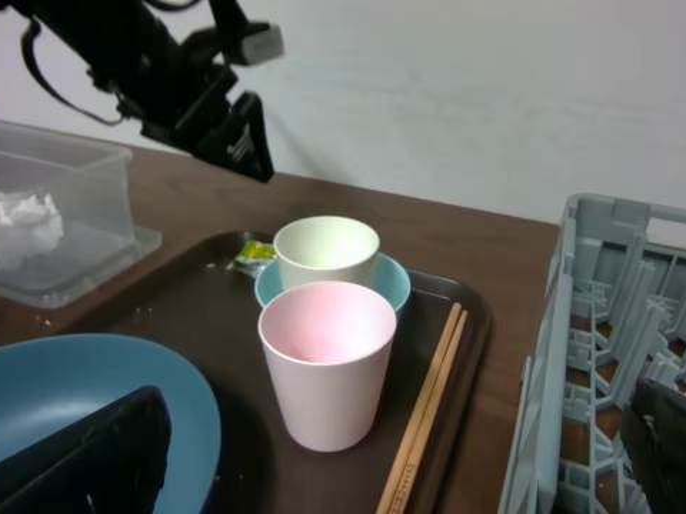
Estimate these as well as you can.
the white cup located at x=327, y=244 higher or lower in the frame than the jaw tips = higher
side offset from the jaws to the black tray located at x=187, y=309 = 17.5 cm left
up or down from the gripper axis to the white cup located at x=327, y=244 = down
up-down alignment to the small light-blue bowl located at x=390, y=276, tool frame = 10.2 cm down
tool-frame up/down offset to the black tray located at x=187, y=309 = 13.7 cm down
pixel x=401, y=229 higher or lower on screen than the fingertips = higher
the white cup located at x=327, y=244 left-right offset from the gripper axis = 4.8 cm left
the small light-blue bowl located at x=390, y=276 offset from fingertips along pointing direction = 26.6 cm
